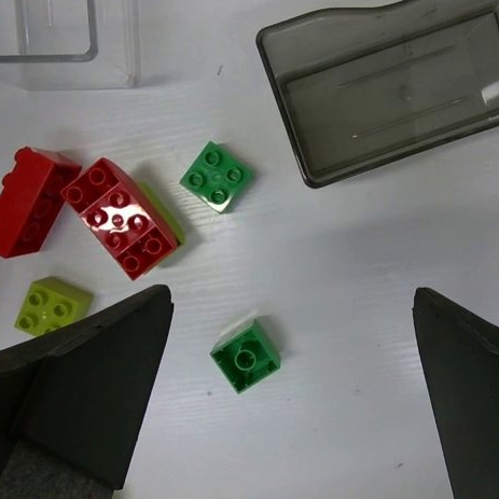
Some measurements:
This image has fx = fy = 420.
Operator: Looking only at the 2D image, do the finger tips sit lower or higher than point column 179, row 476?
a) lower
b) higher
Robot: b
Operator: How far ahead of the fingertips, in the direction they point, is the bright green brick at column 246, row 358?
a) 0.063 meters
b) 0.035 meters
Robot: b
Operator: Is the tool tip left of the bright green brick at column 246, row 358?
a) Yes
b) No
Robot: b
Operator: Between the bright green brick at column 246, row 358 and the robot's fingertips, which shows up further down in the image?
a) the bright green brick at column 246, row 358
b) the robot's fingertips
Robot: a
